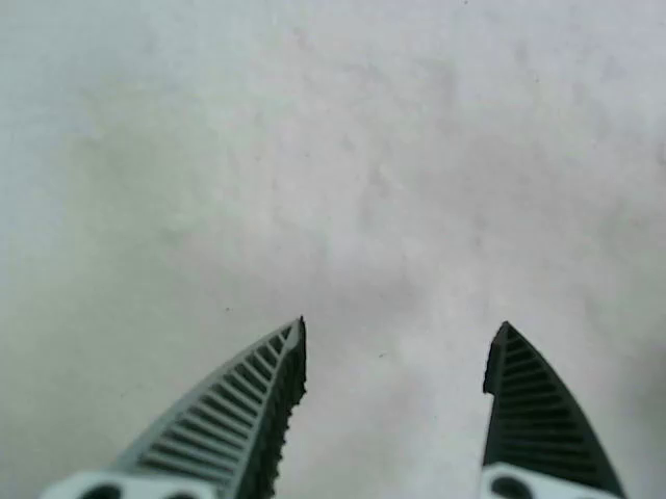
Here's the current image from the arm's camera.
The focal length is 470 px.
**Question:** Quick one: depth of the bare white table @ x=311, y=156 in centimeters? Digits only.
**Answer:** 16.6

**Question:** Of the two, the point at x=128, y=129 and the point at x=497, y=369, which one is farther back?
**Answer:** point at x=128, y=129

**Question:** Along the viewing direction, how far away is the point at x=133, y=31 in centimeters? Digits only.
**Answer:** 18.2

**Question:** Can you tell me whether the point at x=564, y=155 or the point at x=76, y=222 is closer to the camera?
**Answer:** point at x=564, y=155

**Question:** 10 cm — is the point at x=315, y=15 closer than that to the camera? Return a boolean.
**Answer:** False

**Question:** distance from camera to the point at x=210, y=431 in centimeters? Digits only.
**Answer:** 8.6

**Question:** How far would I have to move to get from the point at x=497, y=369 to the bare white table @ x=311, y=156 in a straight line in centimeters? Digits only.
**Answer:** 9.8

